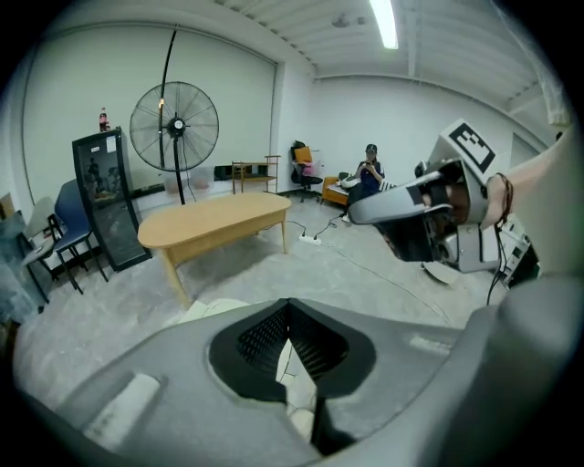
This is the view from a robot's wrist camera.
Depth estimate for point [299, 210], please. Measure in m.
It's roughly 2.18m from the lens.
the depth at point [224, 163], in m?
The camera is 1.79m from point [224, 163].
Find a seated person. Give the pixel, then the depth in m.
[368, 173], 1.81m
